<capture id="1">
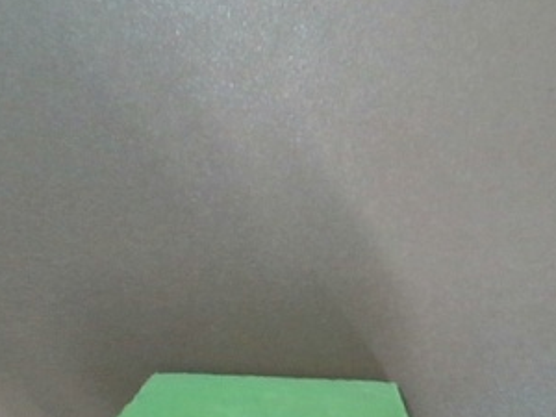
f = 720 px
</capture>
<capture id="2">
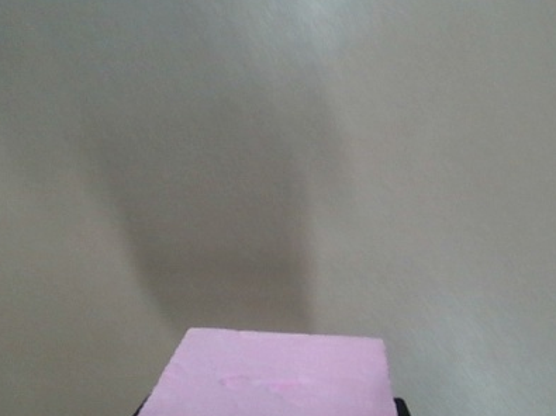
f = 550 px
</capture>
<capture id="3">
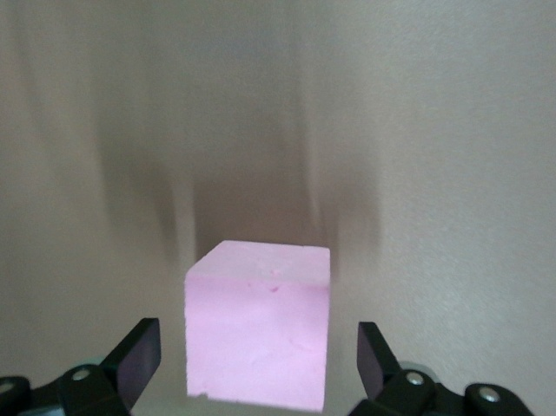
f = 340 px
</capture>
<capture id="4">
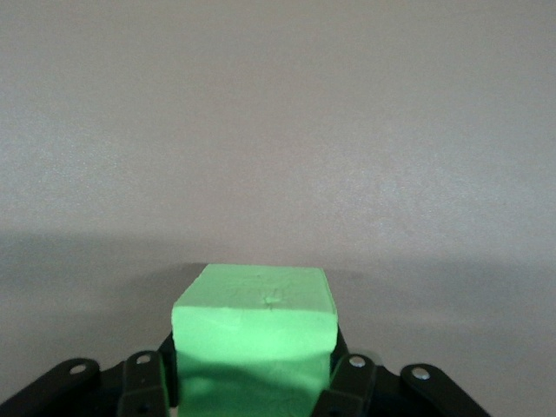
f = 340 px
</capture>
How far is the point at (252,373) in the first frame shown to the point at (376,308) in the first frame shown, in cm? 3.5
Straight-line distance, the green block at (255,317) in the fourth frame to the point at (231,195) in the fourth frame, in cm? 10.2
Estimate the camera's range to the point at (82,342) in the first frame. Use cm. 18.1
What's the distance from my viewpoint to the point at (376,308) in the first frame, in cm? 17.5
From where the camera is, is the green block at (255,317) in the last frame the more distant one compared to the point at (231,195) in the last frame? no
